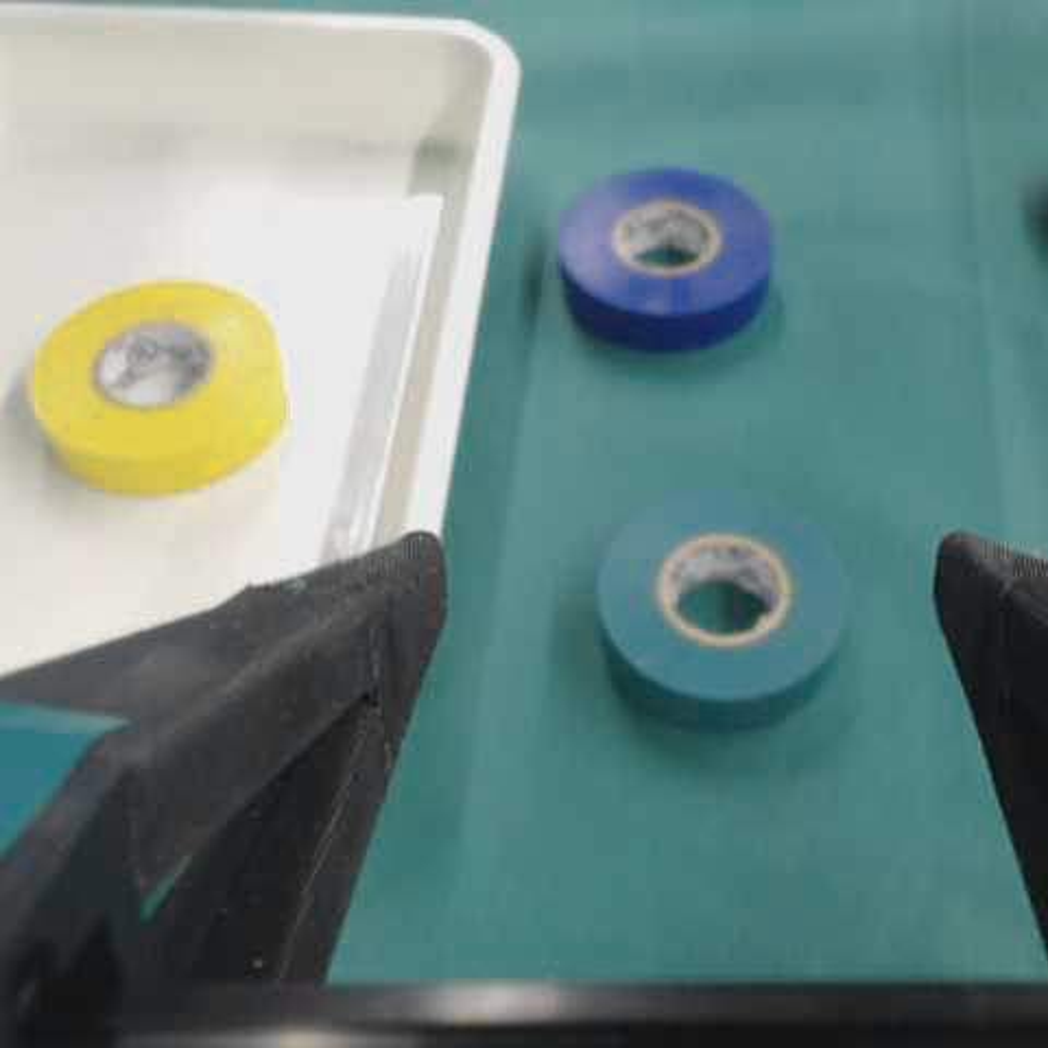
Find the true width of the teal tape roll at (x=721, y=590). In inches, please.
The span of the teal tape roll at (x=721, y=590) from edge to edge is 2.7 inches.
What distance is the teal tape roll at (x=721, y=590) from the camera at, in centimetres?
The teal tape roll at (x=721, y=590) appears at a camera distance of 41.2 centimetres.
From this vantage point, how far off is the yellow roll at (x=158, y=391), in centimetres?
The distance between the lens and the yellow roll at (x=158, y=391) is 42.6 centimetres.
